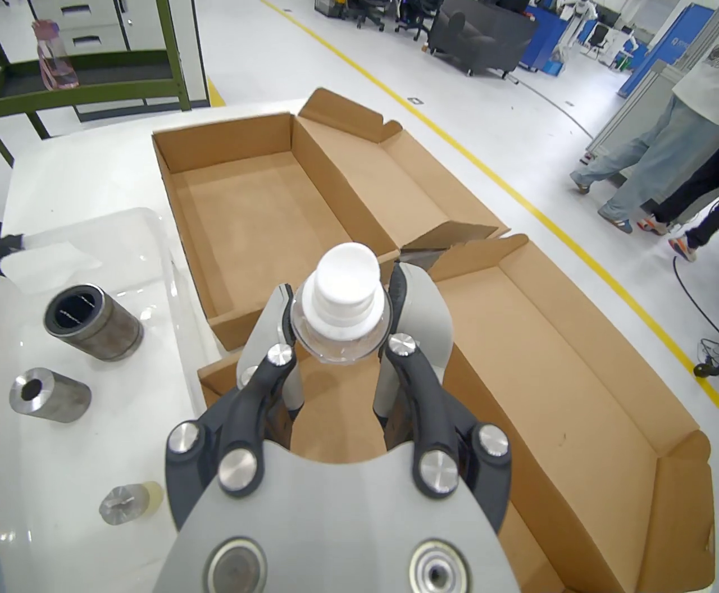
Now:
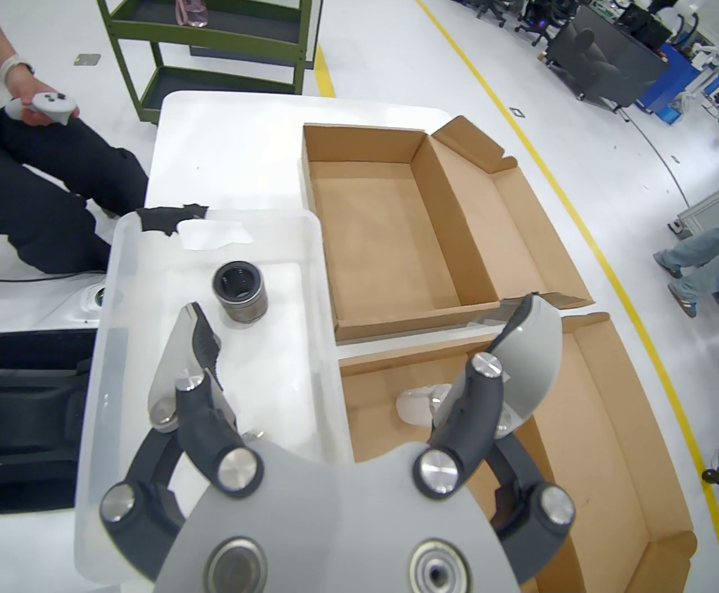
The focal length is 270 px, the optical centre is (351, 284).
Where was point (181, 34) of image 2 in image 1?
[54, 98]
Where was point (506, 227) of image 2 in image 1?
[404, 184]
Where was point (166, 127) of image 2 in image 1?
[19, 180]
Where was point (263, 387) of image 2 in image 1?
[151, 427]
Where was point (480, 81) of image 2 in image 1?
[375, 81]
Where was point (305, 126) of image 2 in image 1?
[154, 134]
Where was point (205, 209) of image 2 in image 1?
[20, 237]
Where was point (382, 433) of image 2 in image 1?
[308, 436]
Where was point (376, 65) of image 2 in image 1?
[272, 89]
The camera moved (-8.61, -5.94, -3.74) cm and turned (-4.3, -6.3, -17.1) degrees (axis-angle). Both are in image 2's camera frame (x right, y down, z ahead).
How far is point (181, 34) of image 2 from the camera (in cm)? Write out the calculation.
Same point in image 1: (54, 98)
Lens distortion: too large to triangulate
Depth by eye ≈ 80.5 cm
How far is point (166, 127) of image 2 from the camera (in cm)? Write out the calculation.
Same point in image 1: (19, 180)
Lens distortion: too large to triangulate
Depth by eye ≈ 43.6 cm
